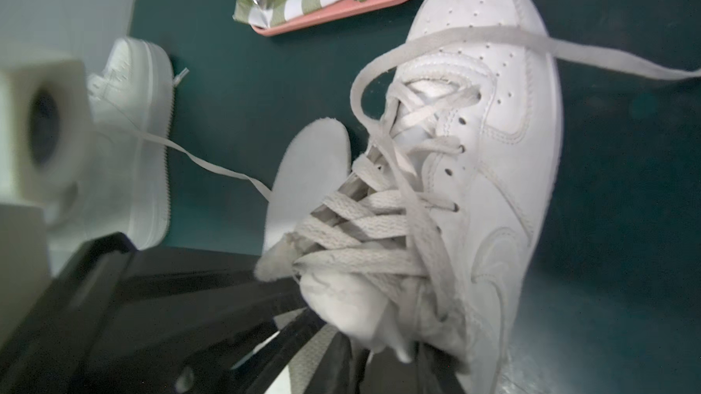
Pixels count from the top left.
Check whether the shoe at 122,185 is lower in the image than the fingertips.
No.
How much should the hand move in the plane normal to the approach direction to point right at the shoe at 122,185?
13.6 in to the left / 2.2 in down.
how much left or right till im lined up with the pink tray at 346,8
1.1 in to the left.
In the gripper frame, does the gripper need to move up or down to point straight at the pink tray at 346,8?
Up.
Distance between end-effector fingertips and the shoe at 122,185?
About 17.2 in.
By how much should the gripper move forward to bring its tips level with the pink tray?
About 8.5 in.
